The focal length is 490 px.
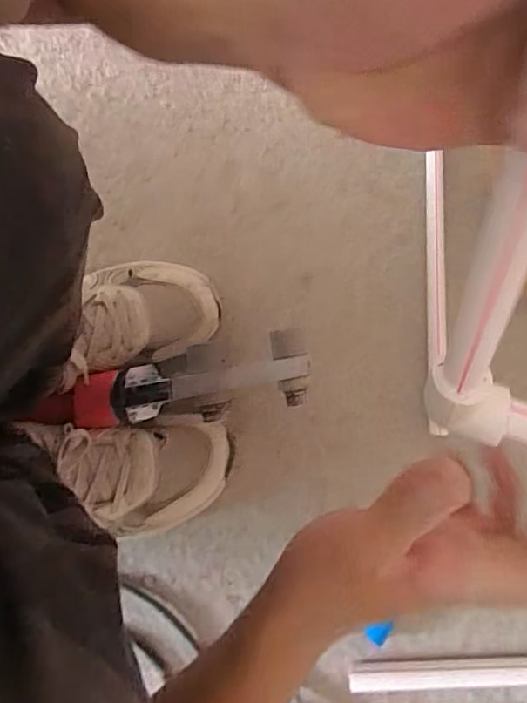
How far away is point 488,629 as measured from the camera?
1.763ft

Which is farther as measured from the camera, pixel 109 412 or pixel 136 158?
pixel 136 158

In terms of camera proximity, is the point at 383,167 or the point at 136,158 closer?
the point at 383,167

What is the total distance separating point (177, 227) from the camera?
0.59 metres

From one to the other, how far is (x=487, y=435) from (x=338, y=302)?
0.33 metres

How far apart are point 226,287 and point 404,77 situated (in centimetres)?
47.8

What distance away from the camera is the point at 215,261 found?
0.59 m

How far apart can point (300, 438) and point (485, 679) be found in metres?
0.28

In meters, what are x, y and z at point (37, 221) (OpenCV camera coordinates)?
(-0.073, -0.048, 0.179)

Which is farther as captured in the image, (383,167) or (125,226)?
(125,226)

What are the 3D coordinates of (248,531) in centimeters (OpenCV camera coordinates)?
(-0.4, 16.7, 59.6)

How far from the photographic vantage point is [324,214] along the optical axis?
0.56 m

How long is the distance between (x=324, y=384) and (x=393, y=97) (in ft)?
1.50

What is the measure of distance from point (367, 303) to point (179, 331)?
0.20 meters

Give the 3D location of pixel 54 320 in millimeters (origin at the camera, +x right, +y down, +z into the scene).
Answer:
(-93, -23, 261)

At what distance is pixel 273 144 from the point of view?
566mm

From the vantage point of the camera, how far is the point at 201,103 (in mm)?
571

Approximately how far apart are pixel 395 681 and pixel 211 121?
0.61 metres

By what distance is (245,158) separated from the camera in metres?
0.57

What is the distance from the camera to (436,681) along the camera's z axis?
536mm

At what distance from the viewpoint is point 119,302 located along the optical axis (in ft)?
1.78
